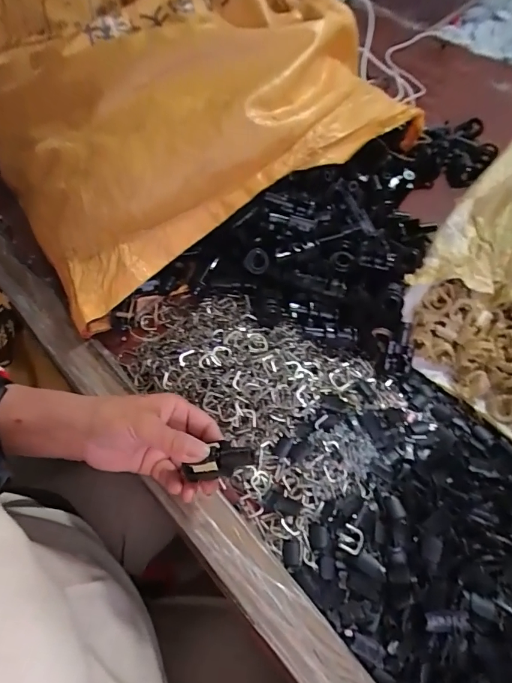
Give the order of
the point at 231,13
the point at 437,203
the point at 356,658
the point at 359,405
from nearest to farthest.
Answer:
the point at 356,658, the point at 359,405, the point at 231,13, the point at 437,203

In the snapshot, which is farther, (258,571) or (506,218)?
(506,218)

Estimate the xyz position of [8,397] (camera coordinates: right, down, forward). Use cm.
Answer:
(-19.8, 4.5, 32.2)

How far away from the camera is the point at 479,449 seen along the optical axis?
1.291 ft

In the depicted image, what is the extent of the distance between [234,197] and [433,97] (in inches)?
20.00

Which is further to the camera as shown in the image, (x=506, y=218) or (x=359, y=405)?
(x=506, y=218)

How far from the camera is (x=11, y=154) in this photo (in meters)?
0.48

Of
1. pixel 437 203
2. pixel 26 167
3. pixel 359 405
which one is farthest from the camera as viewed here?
pixel 437 203

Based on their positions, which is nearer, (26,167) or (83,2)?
(26,167)

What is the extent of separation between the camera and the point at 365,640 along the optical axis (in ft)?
0.99

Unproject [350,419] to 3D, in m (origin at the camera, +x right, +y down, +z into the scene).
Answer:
(0.086, 0.072, 0.389)

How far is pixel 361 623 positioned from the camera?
12.23 inches

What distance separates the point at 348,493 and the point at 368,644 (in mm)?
107

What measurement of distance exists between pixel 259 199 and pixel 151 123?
0.450 ft

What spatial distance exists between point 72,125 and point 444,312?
17.64 inches

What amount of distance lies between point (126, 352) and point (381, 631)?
1.086 feet

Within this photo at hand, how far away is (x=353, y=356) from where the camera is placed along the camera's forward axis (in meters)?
0.43

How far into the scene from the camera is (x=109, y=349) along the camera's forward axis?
0.44 m

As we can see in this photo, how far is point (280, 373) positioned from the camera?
398 mm

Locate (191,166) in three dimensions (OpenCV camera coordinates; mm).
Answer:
(-69, -183, 436)

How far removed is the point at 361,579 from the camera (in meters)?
0.33

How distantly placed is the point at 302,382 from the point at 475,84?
673 mm

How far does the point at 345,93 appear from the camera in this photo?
51.6 cm
